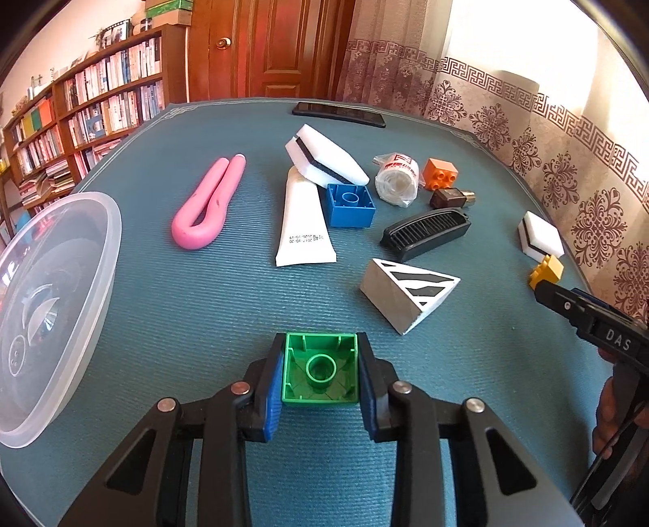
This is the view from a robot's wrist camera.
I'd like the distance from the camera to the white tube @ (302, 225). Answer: 16.3 centimeters from the camera.
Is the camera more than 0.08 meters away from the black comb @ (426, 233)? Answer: yes
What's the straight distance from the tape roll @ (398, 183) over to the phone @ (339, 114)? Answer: Approximately 26.6 centimeters.
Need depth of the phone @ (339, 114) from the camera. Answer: Roughly 36.6 centimeters.
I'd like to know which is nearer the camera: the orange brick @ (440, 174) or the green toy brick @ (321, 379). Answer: It's the green toy brick.
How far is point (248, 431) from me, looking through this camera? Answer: Depth: 6.4 centimeters.
